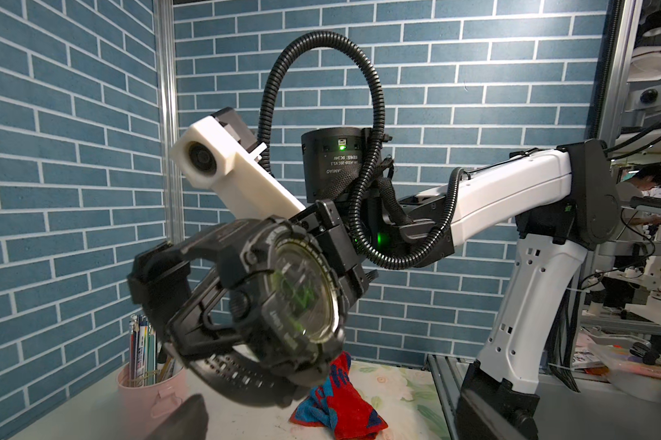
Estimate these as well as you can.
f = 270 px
Operator: Which side of the fingers is the pink cup on, and how far over? [centimeters] Leave out the unit. Count right as positive.
Robot: -25.5
Operator: The pink cup relative to the end effector axis, up/down, as seen from the wrist camera? [centimeters] Leave out the unit. Count down as positive.
Robot: 27.7
Operator: Checking: how far is the pink cup from my camera right now? [centimeters] Leave out the unit.
Robot: 38.7
